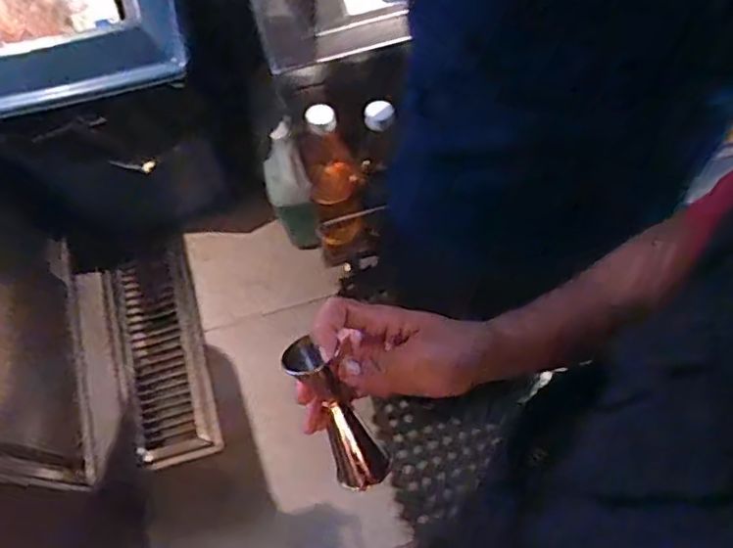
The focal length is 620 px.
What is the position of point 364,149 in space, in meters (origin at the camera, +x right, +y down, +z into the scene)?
(-0.003, -0.178, 0.883)

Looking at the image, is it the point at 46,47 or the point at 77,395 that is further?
the point at 77,395

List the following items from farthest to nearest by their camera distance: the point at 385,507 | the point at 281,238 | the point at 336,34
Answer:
1. the point at 281,238
2. the point at 385,507
3. the point at 336,34

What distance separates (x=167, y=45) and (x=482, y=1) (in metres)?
0.78

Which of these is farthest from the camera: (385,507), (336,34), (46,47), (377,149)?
(385,507)

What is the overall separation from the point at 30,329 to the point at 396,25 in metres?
1.12

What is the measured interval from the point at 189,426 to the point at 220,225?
1.733 feet

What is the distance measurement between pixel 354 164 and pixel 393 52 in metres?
0.18

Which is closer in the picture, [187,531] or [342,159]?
[342,159]

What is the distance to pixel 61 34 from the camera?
1.05 m

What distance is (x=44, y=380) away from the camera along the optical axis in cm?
143.3

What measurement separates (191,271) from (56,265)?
0.34 meters

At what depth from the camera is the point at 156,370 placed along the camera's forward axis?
1.56 meters

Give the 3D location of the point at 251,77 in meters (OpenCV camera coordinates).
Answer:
(-0.243, -0.415, 1.309)

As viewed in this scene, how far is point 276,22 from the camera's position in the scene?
0.83 m

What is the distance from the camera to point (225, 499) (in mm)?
1503

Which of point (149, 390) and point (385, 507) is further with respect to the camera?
point (149, 390)

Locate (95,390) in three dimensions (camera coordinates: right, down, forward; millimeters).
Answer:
(-650, 281, 1487)

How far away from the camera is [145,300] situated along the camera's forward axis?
161.9 cm

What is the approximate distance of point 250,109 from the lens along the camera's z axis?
4.588 feet

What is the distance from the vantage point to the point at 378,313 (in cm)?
45.6

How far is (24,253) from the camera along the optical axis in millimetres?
1374

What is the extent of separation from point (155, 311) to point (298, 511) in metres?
0.64
